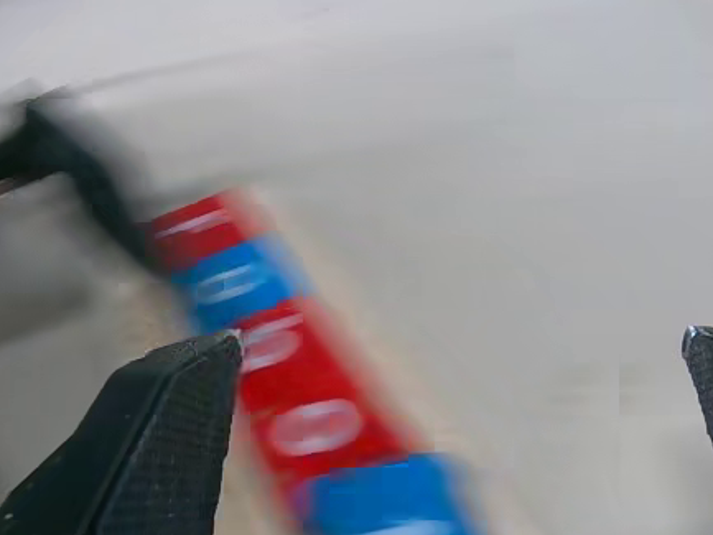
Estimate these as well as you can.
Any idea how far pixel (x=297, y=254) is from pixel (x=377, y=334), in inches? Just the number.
1.9
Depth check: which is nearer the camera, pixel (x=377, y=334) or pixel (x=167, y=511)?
pixel (x=167, y=511)
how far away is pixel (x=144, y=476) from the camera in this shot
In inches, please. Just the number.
2.7
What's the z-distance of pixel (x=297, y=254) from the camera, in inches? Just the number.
8.9
